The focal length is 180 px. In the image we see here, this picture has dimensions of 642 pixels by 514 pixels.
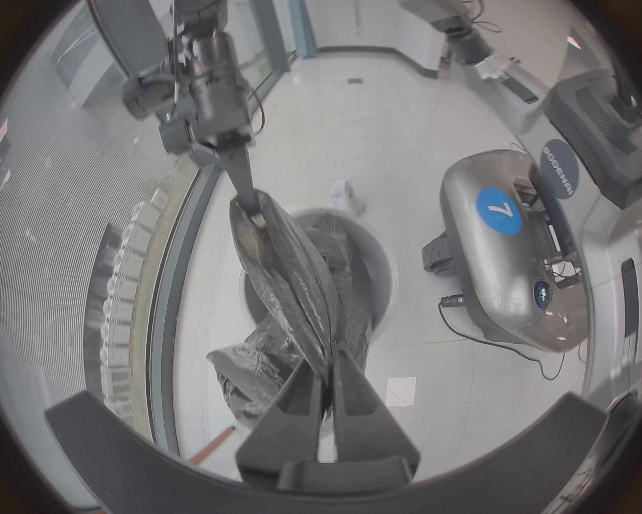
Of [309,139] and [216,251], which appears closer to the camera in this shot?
[216,251]

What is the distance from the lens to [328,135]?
0.68 metres

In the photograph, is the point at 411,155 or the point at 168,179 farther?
the point at 411,155

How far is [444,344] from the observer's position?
0.37 m

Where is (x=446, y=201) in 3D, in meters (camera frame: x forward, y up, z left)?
(0.298, 0.112, -0.252)

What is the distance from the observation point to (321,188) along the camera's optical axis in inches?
22.62

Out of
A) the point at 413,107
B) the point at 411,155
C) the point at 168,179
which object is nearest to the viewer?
the point at 168,179

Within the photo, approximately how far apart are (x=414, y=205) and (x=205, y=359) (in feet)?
2.67

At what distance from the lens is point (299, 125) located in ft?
2.43

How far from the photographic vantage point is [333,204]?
517mm

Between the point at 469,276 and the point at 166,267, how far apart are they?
82.3 centimetres

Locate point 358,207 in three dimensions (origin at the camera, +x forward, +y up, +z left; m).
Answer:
(0.532, 0.155, -0.118)

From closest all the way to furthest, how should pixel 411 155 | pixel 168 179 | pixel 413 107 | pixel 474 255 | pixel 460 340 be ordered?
pixel 474 255 → pixel 460 340 → pixel 168 179 → pixel 411 155 → pixel 413 107

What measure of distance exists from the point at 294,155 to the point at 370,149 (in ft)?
1.00

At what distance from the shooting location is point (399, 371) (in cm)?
36.4

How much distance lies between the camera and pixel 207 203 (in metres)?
0.61

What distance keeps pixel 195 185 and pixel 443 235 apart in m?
0.87

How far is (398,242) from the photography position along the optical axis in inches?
18.85

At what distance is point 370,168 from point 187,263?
742 millimetres

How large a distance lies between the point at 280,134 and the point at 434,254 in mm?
817

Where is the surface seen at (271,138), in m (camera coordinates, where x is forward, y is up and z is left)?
(0.722, 0.560, 0.235)

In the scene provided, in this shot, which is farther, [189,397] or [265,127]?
[265,127]

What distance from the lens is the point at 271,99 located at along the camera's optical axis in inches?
36.03
